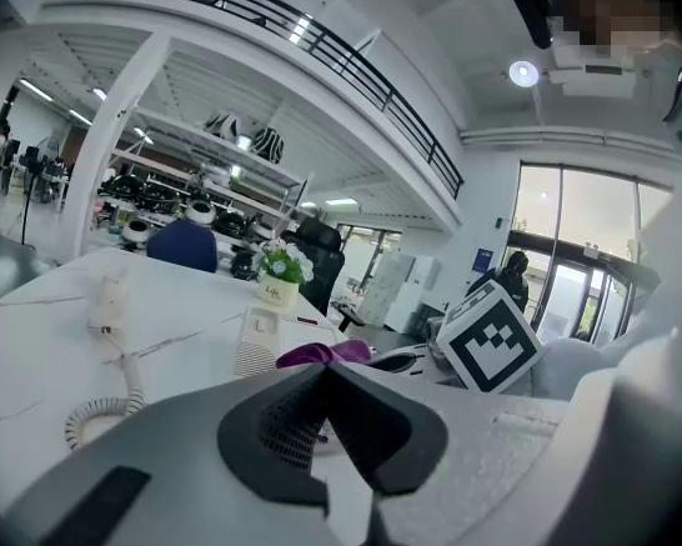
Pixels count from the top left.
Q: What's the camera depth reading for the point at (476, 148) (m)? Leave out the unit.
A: 3.36
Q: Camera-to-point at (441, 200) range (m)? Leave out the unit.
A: 3.12
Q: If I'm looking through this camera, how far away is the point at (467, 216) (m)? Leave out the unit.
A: 3.44
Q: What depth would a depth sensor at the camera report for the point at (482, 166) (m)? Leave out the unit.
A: 3.25
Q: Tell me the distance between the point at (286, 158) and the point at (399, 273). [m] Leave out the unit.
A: 3.43
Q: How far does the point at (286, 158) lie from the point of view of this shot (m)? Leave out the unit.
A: 3.46
